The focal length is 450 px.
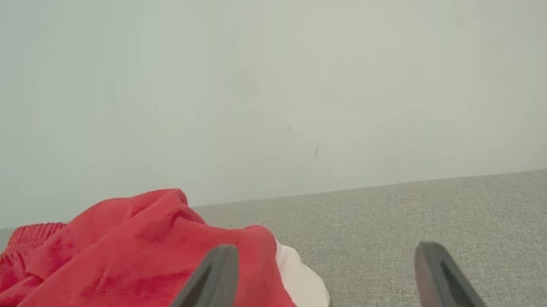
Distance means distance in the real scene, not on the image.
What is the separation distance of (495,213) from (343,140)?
30.4 cm

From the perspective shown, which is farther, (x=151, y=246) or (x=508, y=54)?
(x=508, y=54)

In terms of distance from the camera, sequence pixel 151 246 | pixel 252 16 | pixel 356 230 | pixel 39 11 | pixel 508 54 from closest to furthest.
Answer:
pixel 151 246 < pixel 356 230 < pixel 508 54 < pixel 252 16 < pixel 39 11

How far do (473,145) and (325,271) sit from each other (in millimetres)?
367

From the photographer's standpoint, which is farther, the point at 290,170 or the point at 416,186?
the point at 290,170

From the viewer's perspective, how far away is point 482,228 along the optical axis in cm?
32.0

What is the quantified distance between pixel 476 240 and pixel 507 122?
31.7cm

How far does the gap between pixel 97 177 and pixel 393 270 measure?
1.862 ft

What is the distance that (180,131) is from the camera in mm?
681

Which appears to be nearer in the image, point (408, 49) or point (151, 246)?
point (151, 246)

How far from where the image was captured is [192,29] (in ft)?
2.091

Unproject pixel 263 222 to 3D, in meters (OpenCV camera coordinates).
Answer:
(-0.010, 0.064, 0.418)

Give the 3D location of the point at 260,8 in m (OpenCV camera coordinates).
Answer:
(-0.014, -0.176, 0.608)

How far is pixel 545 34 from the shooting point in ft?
1.727

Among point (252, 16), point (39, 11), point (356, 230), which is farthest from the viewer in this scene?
point (39, 11)

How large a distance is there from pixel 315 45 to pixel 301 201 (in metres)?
0.236

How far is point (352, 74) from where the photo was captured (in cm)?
59.9

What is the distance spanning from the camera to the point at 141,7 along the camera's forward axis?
64.6 centimetres

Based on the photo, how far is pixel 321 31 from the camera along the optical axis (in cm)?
59.5

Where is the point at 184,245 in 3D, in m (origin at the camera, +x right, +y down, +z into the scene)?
(-0.042, 0.043, 0.214)

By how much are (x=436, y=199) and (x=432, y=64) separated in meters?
0.237

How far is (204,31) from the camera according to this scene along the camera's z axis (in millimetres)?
634

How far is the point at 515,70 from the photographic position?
54.5 centimetres
